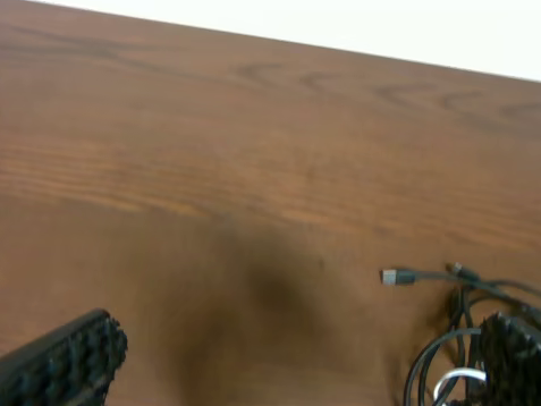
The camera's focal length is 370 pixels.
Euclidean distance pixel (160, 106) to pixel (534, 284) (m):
0.45
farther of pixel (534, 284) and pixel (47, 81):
pixel (47, 81)
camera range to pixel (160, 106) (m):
0.44
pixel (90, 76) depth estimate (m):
0.47
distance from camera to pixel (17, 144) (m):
0.39
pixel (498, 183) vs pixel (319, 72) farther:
pixel (319, 72)
